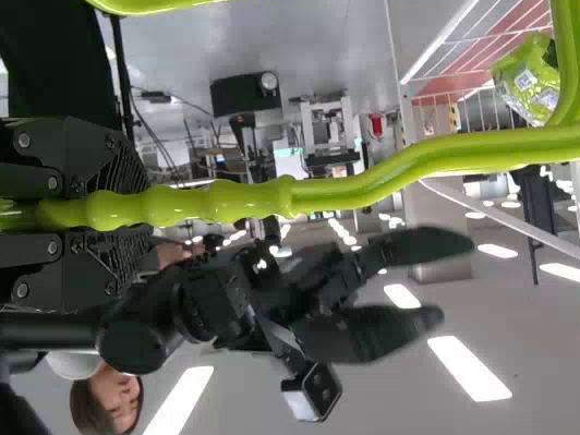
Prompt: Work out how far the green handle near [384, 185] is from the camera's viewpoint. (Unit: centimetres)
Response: 15.3 cm, roughly.

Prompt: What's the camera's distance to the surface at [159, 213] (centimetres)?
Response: It's 15.1 cm away.

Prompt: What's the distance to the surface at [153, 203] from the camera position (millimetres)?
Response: I'd say 151 mm.

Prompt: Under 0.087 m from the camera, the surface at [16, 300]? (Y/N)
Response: N

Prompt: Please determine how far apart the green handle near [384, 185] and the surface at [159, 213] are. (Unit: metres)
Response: Just about 0.080 m.

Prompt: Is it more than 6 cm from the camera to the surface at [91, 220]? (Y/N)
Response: Y

